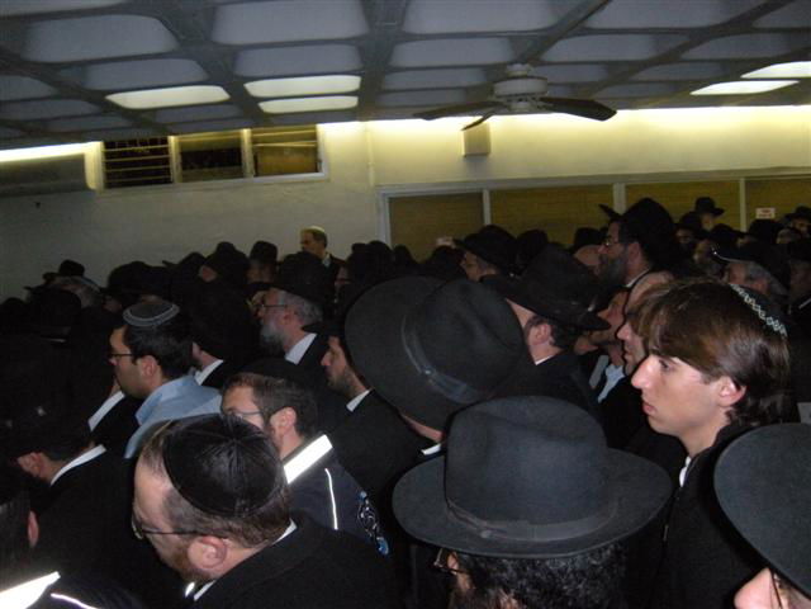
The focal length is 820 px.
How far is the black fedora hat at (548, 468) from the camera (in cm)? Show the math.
Edge pixels: (392, 492), (671, 491)
True size ~ 35.0 cm
Apparent size = sqrt((671 - 392)**2 + (492 - 491)**2) = 279 px
Distance from the camera = focal length * true size / apparent size = 820 * 35.0 / 279 = 102.9 cm
